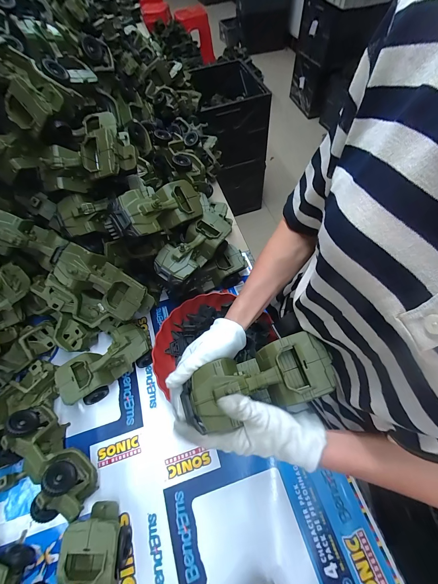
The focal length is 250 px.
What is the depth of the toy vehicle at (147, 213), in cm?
48.3
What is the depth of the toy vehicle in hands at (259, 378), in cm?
32.2
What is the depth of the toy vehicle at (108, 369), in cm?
49.3
